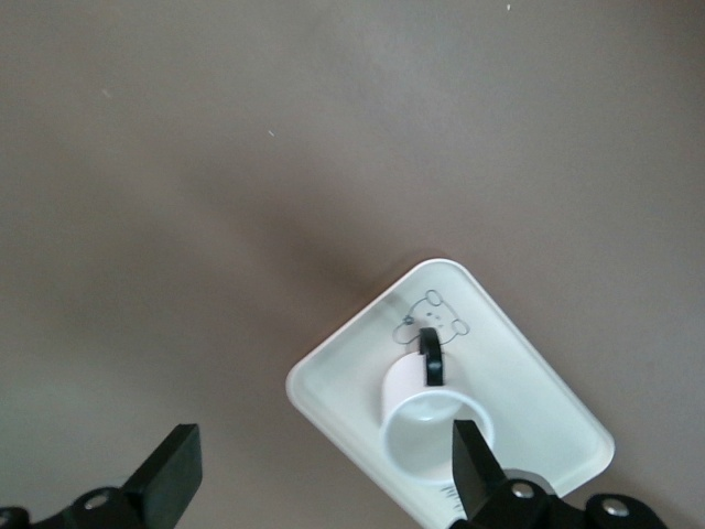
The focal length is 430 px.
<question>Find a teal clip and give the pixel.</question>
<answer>teal clip not visible</answer>
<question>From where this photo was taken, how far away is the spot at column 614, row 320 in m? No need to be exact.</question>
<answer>0.41</answer>
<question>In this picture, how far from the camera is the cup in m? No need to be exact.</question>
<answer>0.45</answer>
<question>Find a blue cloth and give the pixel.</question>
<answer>not found</answer>
